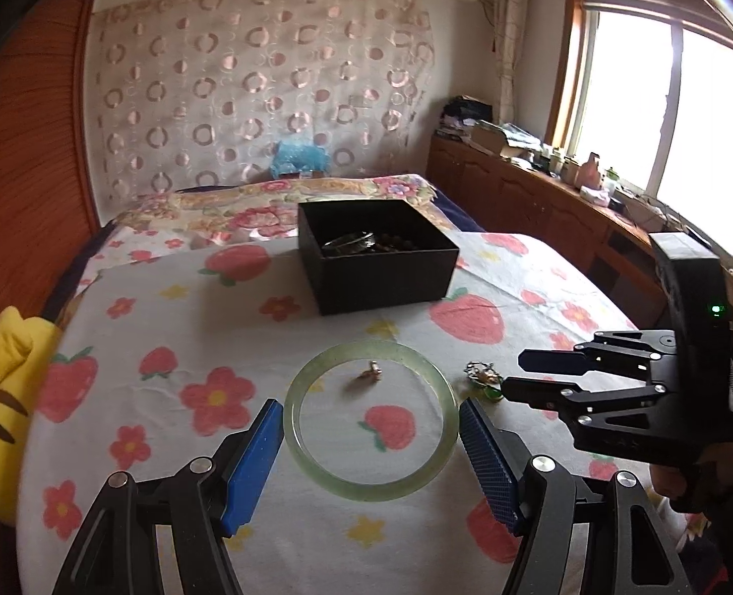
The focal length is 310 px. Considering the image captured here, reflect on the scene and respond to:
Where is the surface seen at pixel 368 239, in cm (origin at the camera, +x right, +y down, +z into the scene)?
(0.2, -5.9, 30.8)

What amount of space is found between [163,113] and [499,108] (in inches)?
86.25

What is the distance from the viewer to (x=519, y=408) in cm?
20.2

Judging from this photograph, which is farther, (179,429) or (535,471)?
(179,429)

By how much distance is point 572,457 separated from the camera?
0.166 metres

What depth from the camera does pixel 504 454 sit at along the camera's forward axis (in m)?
0.071

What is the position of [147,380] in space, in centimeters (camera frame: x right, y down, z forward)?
(-16.5, 5.8, 18.5)

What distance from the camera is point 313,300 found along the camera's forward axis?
280mm

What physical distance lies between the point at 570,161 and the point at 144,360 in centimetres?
197.5

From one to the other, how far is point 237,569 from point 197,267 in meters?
0.293

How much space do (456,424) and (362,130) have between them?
2.166 m

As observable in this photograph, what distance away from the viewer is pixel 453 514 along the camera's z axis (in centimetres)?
13.8

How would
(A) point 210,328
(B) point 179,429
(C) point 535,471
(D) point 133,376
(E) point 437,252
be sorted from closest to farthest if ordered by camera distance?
(C) point 535,471
(B) point 179,429
(D) point 133,376
(A) point 210,328
(E) point 437,252

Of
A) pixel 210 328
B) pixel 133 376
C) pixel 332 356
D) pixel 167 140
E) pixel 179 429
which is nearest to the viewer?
pixel 332 356

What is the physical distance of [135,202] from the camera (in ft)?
5.269

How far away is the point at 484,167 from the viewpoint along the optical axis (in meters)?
1.680

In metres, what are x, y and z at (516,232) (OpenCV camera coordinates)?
(0.816, -0.369, 1.530)

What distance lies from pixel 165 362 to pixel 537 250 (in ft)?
1.675

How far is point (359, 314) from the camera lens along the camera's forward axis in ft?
0.885

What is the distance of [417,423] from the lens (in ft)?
0.617

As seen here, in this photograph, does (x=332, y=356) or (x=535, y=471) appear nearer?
(x=535, y=471)

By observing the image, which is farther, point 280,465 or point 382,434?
point 382,434

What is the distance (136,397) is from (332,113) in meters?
2.089
